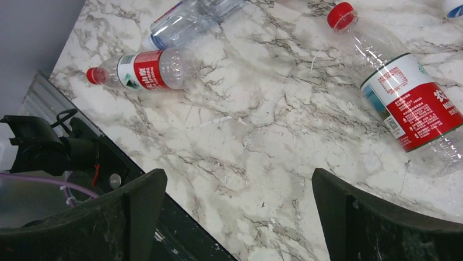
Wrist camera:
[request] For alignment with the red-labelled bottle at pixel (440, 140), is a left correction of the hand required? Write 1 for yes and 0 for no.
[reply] 0
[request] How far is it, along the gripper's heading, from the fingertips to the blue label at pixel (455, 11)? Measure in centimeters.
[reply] 19.5 centimeters.
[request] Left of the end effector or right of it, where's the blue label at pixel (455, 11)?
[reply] Right.
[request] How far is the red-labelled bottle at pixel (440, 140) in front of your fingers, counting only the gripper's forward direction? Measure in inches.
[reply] 2.8 inches.
